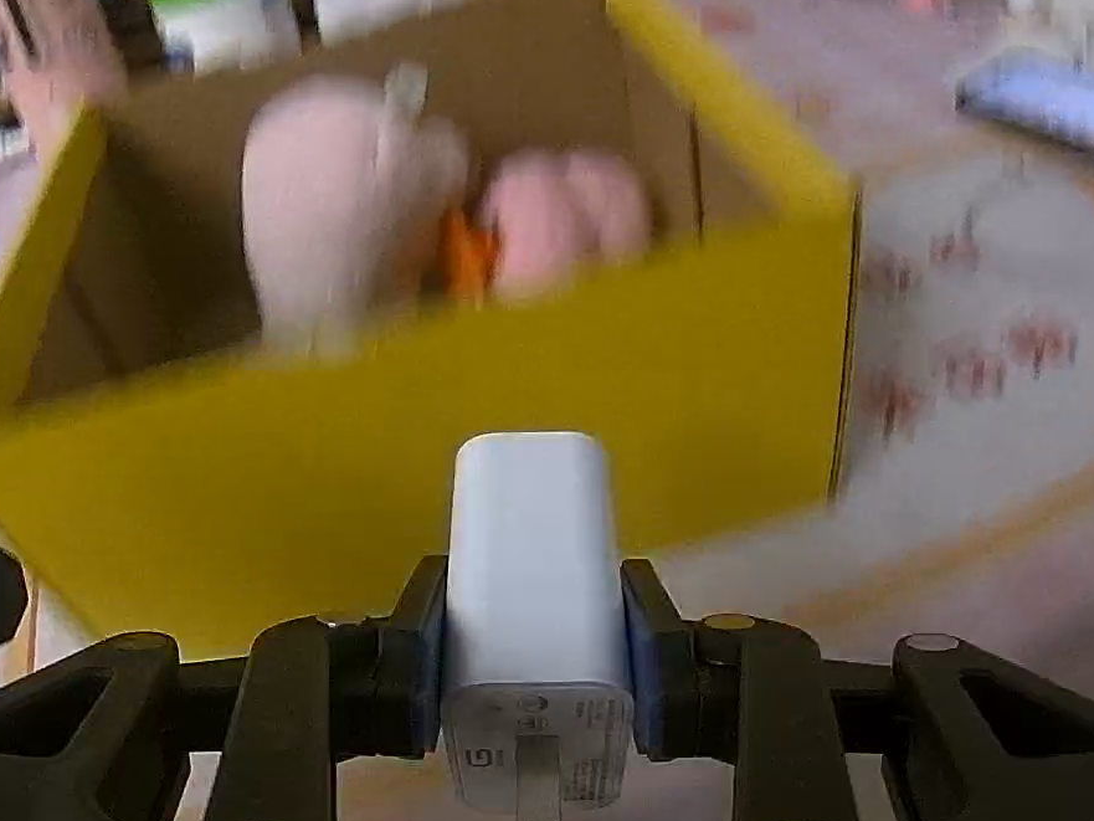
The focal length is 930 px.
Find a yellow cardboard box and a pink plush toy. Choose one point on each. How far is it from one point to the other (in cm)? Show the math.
Yellow cardboard box: at (200, 486), depth ≈ 22.6 cm
Pink plush toy: at (352, 183), depth ≈ 31.9 cm
Offset across the image ≈ 9.7 cm
Depth offset = 31.9 − 22.6 = 9.3 cm
Distance = √(offset across the image² + depth offset²) = √(9.7² + 9.3²) = 13.4 cm
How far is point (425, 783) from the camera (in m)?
0.24
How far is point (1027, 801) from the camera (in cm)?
5.7
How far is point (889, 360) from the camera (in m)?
0.33
